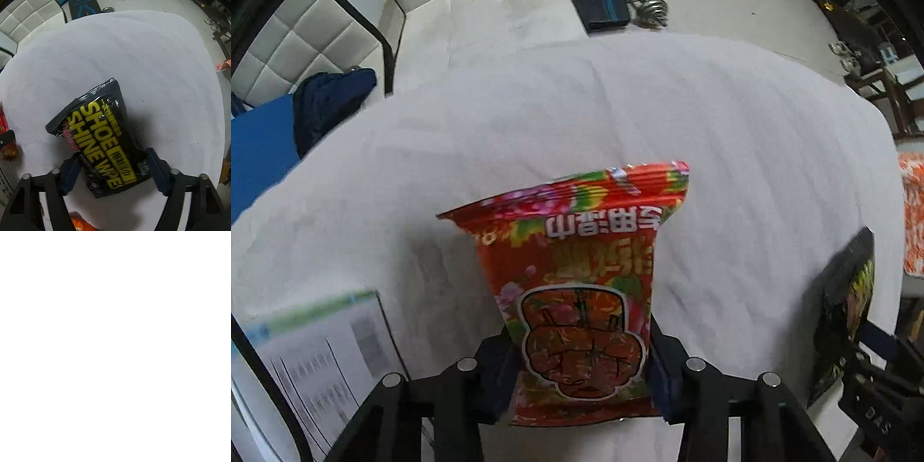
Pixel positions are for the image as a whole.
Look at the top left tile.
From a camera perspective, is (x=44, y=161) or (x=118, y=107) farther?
(x=44, y=161)

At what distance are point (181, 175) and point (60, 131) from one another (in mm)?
106

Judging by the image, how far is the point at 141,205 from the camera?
0.385 feet

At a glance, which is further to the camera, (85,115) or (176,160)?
(176,160)

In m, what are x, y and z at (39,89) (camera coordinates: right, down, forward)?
(-0.098, -0.034, 0.114)

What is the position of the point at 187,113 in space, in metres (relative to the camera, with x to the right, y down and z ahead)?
(0.087, -0.004, 0.112)

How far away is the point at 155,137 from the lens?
0.371 ft

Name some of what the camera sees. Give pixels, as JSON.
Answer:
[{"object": "orange packet", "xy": [80, 224]}]

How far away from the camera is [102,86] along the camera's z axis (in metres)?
0.09

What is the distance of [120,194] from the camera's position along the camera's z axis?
0.12 meters

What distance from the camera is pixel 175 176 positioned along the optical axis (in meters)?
0.06

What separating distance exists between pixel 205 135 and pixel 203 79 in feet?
0.26

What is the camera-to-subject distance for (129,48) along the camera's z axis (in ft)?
0.36

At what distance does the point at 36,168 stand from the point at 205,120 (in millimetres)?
254

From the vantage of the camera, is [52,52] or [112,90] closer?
[112,90]

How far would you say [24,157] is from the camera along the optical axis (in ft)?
0.40

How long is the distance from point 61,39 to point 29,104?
100 millimetres

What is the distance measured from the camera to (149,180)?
11.4cm
